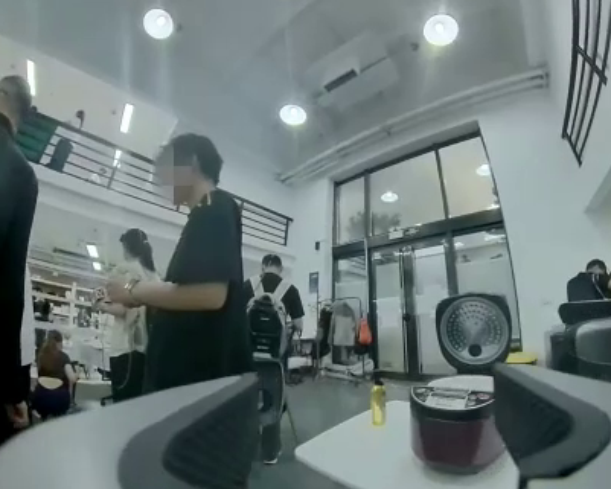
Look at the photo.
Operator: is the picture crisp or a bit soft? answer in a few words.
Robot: a bit soft and hazy
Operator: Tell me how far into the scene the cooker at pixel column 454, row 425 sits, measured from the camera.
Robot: Approximately 1.0 ft.
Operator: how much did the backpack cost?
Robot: i can't tell its price from a photo.
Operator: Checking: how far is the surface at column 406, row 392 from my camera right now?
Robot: Approximately 9.2 ft.
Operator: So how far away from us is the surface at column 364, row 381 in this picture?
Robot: Approximately 11.7 ft.
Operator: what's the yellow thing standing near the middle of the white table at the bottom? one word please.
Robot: bottle
